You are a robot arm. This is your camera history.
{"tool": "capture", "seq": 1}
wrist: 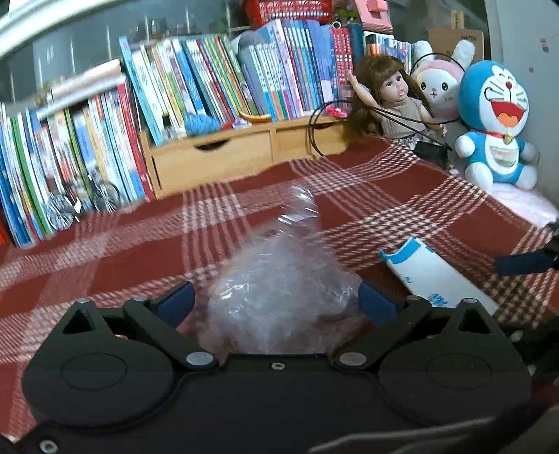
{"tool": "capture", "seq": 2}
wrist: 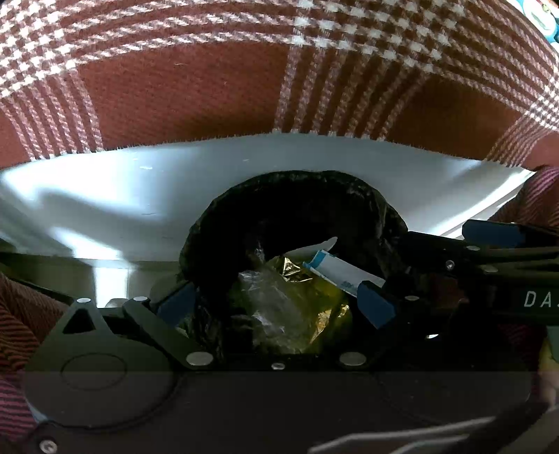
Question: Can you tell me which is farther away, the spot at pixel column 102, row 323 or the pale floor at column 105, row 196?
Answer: The pale floor at column 105, row 196 sits farther back.

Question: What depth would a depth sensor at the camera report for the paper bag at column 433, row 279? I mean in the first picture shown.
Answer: Close to 19.8 cm.

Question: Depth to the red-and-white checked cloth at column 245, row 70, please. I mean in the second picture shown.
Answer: Looks like 12.8 cm.

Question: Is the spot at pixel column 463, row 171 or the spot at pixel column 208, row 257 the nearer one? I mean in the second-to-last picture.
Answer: The spot at pixel column 208, row 257 sits closer.

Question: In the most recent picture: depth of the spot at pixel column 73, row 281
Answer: That's 58.2 cm.

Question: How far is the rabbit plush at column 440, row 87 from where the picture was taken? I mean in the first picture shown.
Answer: It's 43.6 cm away.

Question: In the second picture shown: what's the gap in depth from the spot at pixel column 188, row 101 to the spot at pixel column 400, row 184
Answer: The spot at pixel column 400, row 184 sits 17.8 cm further back.

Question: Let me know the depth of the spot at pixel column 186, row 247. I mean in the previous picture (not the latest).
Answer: Estimated at 29.0 cm.

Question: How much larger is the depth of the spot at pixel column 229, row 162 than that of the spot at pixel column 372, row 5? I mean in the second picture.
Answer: Around 18.7 cm, I think.

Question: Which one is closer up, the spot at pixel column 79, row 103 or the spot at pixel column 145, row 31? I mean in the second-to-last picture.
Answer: The spot at pixel column 79, row 103, by the look of it.

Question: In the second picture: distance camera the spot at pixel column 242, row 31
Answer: Looks like 10.5 cm.

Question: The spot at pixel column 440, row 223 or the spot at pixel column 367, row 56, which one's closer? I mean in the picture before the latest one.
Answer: The spot at pixel column 440, row 223 is the nearer one.

